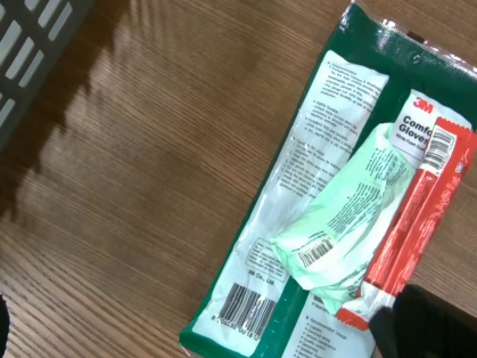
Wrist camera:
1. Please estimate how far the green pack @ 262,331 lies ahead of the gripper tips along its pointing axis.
About 5 inches.
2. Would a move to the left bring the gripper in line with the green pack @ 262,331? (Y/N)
N.
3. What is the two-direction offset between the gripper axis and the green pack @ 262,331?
Right: 2 inches, then down: 6 inches.
